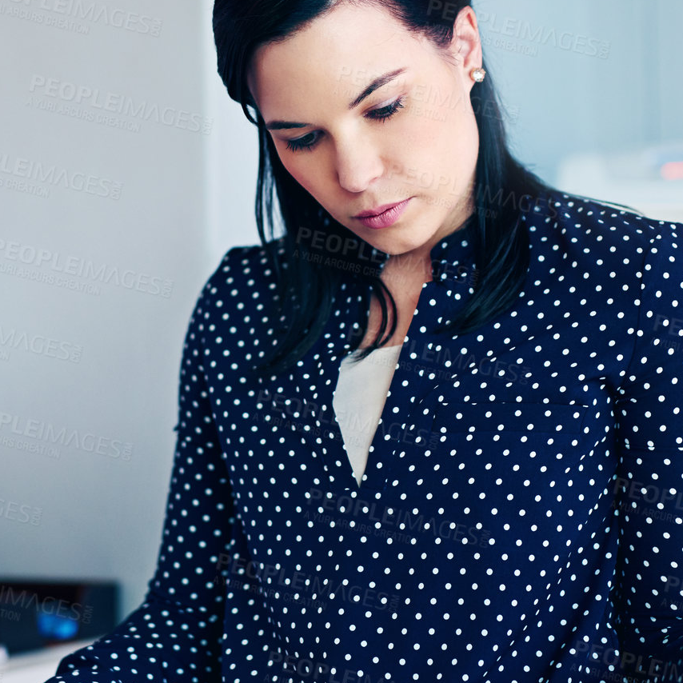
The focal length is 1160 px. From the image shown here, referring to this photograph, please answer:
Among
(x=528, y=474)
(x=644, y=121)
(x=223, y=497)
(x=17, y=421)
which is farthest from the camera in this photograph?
(x=644, y=121)

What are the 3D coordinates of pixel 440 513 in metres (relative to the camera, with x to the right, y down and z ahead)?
(0.09, 0.16, 1.05)

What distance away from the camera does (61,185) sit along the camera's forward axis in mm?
1688

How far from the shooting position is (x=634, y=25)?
286cm

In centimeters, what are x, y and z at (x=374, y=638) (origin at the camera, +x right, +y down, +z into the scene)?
(3, 27, 104)

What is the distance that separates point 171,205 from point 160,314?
15cm

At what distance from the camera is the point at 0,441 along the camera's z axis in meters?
1.76

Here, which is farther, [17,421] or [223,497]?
[17,421]

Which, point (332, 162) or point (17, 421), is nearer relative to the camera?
point (332, 162)

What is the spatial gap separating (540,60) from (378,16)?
5.60 ft

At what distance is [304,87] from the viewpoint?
103cm

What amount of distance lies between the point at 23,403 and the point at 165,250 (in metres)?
0.36

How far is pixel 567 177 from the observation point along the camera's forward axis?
2.28m

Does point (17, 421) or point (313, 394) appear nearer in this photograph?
point (313, 394)

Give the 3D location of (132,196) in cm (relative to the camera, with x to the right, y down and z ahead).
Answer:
(-29, -20, 162)

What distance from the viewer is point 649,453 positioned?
1.02 metres

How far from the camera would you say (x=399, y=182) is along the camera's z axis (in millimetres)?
1073

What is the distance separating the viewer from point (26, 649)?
1513mm

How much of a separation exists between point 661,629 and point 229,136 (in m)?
0.89

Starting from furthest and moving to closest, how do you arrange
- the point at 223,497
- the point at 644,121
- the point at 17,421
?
the point at 644,121, the point at 17,421, the point at 223,497

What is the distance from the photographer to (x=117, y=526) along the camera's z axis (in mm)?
1625

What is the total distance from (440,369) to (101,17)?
848 mm

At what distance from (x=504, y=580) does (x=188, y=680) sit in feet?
1.10
